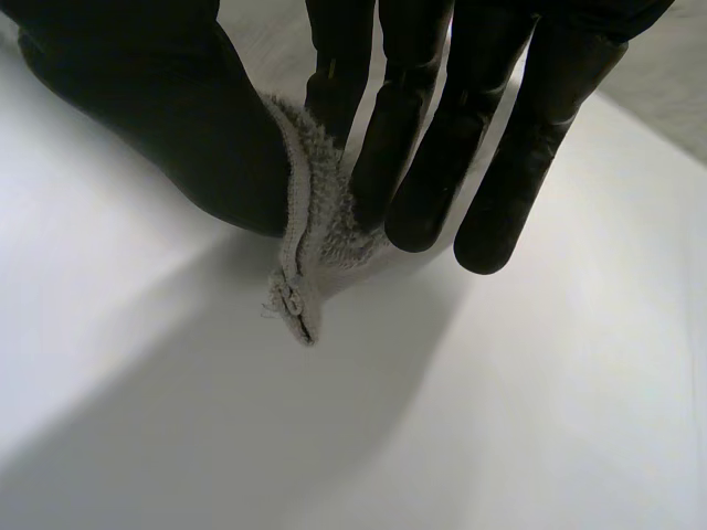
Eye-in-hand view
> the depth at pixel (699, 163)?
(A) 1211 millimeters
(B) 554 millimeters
(B) 554 millimeters
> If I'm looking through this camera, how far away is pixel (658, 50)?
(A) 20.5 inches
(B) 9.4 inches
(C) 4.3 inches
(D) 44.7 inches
(A) 20.5 inches
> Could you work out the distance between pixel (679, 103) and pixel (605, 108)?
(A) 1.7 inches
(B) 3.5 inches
(B) 3.5 inches
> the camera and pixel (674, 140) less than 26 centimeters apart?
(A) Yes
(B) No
(B) No
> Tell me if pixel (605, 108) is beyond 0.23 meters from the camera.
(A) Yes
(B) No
(A) Yes
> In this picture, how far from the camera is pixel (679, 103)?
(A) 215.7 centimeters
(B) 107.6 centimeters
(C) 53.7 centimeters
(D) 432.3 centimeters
(C) 53.7 centimeters
